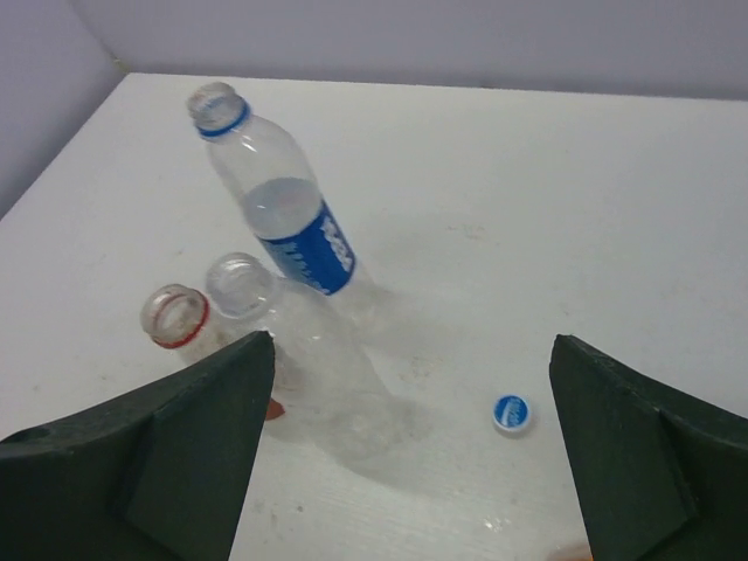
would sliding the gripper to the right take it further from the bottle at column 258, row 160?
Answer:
yes
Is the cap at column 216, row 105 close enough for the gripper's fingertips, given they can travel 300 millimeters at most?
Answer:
yes
